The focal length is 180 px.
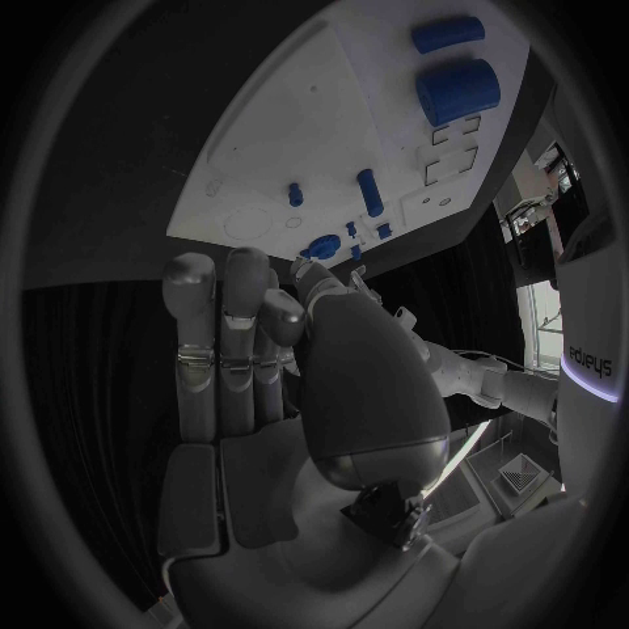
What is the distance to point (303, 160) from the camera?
122 mm

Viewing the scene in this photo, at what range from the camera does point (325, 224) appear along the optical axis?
0.843 feet

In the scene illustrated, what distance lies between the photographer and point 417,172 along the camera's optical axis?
17.2 cm

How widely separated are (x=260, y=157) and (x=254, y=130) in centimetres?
2.2

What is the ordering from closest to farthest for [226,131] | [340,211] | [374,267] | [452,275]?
1. [226,131]
2. [340,211]
3. [374,267]
4. [452,275]

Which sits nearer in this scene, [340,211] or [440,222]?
[340,211]

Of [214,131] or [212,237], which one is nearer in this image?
[214,131]

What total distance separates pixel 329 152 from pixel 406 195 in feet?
0.534

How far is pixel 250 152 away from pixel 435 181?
20.7 cm

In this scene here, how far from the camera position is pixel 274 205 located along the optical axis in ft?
0.603

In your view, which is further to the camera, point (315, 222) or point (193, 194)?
point (315, 222)

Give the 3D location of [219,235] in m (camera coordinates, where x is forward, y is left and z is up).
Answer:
(0.200, 0.118, 0.081)

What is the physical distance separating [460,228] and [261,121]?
577mm

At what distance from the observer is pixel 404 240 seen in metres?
0.410

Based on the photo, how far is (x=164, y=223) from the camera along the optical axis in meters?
0.146

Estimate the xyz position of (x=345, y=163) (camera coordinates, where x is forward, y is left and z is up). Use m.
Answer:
(0.134, -0.031, 0.108)

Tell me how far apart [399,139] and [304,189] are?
0.104 metres

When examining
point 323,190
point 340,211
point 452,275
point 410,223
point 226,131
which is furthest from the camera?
point 452,275

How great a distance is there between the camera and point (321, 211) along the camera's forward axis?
0.662 feet

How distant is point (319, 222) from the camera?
24.5 centimetres

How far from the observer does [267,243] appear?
0.853 feet

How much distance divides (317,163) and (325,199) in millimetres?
52

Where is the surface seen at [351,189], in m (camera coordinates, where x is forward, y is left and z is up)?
(0.170, -0.044, 0.108)
